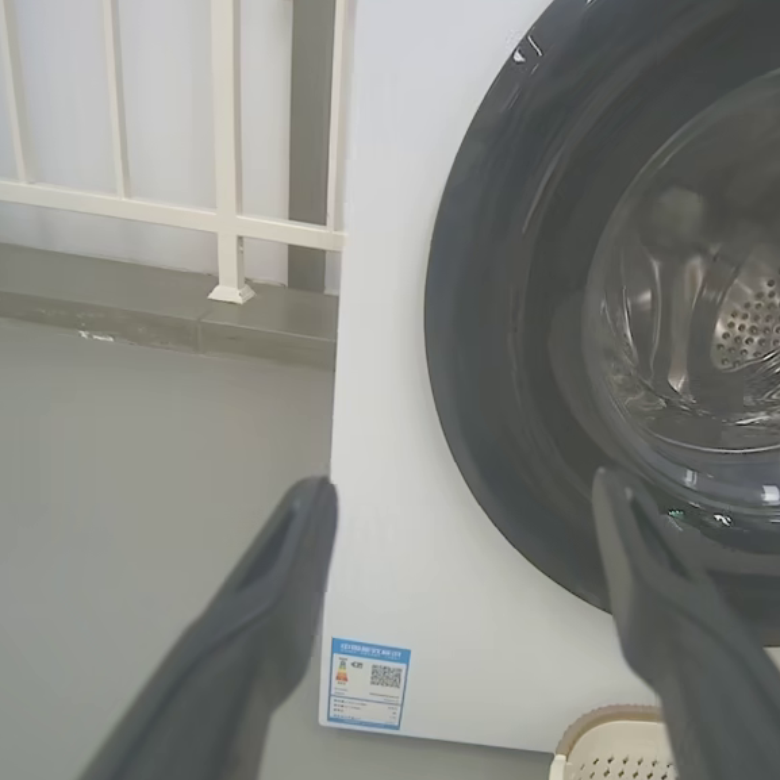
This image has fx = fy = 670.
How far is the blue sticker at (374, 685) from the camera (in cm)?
55.0
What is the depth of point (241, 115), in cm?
101.5
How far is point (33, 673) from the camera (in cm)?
58.9
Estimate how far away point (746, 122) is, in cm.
37.8
